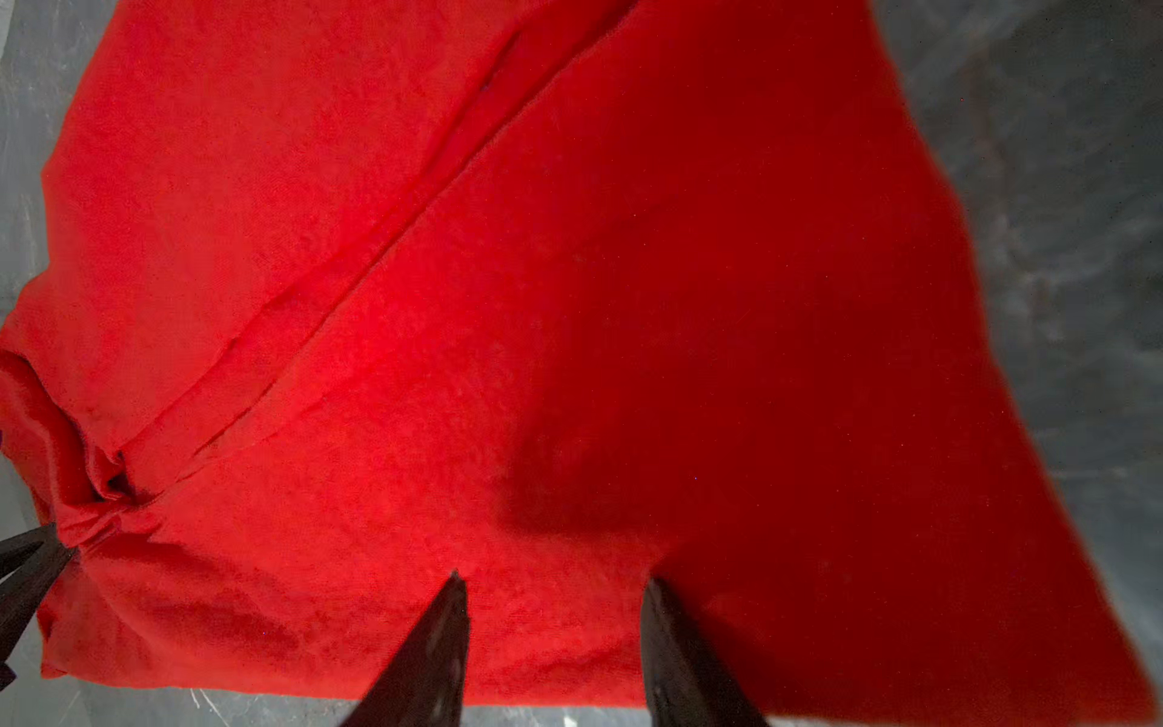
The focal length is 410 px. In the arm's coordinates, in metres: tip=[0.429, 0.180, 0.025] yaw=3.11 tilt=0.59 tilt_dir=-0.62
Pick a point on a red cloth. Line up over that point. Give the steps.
Red cloth: at (510, 291)
Going straight down, the gripper lands at: (569, 575)
Error right in the picture ≈ -0.016 m
Error up in the picture ≈ 0.066 m
Picture right, in the arm's axes = (cos(yaw), sin(yaw)) = (cos(3.11), sin(3.11)) = (-1.000, 0.032)
Picture up, in the arm's axes = (-sin(yaw), cos(yaw)) = (-0.032, -1.000)
Move = error right × picture right + error up × picture up = -0.016 × (-1.000, 0.032) + 0.066 × (-0.032, -1.000) = (0.014, -0.067) m
New position = tip + move = (0.429, 0.180) + (0.014, -0.067) = (0.443, 0.113) m
Length of the move = √(0.014² + (-0.067)²) = 0.068 m
Lined up before the move (within 0.02 m)? 0.068 ≥ 0.02, so no
